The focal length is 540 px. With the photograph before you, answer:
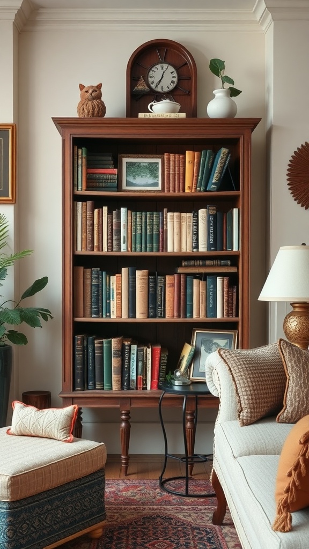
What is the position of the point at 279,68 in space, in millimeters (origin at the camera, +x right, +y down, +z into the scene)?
(779, -1279, 3367)

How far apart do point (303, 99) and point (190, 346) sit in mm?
1687

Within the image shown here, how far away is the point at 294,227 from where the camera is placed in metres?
3.36

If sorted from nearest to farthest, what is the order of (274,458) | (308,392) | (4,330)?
(274,458) → (308,392) → (4,330)

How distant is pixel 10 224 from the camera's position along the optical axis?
135 inches

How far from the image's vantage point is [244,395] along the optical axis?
2.29m

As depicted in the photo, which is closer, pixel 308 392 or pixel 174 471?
pixel 308 392

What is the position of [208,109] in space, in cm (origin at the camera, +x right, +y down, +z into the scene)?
(33, -99, 327)

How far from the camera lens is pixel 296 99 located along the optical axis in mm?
3373

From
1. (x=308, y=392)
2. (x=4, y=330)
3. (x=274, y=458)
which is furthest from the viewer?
(x=4, y=330)

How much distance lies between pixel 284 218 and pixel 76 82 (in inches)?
63.1

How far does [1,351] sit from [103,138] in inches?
54.1

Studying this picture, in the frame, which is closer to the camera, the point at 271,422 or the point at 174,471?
the point at 271,422

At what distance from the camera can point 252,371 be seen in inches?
92.0

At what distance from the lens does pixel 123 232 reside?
323cm

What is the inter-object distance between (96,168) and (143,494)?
6.19 feet

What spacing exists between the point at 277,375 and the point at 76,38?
8.35 ft

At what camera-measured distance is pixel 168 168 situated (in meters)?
3.25

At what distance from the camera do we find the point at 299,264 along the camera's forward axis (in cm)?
269

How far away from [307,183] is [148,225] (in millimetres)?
1020

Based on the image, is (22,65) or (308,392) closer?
(308,392)

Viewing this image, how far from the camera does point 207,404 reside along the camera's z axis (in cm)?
314

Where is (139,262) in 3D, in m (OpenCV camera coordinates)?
(-0.10, -0.08, 3.56)
